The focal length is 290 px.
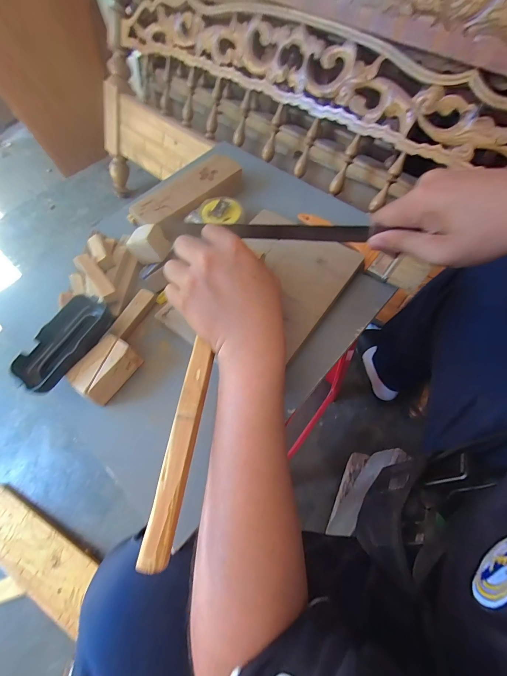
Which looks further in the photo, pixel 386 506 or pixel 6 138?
pixel 6 138

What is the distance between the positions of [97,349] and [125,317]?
58 mm

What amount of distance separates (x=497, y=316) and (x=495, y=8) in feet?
1.635

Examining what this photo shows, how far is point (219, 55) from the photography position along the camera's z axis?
28.69 inches

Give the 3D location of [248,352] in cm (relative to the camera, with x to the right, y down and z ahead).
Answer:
(-0.4, 1.2, 23.3)

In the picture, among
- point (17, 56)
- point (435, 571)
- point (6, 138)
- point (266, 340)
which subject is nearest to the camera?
point (266, 340)

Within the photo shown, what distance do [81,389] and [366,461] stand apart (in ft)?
1.958

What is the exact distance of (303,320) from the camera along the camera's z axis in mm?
329

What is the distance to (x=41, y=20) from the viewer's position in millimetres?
1001

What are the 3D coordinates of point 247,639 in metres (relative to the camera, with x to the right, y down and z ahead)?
(-0.004, 0.181, 0.172)

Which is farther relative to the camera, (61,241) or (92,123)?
(92,123)

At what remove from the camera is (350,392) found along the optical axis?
32.07 inches

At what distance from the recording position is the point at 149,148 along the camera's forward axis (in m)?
0.969

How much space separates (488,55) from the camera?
473 mm

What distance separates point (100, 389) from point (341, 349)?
10.40 inches

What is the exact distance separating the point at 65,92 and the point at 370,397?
1641 mm

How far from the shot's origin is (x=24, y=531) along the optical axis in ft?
2.241

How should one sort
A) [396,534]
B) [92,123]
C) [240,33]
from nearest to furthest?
[396,534]
[240,33]
[92,123]

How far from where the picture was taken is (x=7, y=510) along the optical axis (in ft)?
2.303

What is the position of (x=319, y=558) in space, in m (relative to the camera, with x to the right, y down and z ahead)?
(0.076, 0.254, 0.331)

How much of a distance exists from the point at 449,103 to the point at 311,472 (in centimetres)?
81.1

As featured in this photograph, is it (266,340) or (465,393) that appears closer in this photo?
(266,340)

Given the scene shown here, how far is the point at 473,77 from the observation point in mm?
487
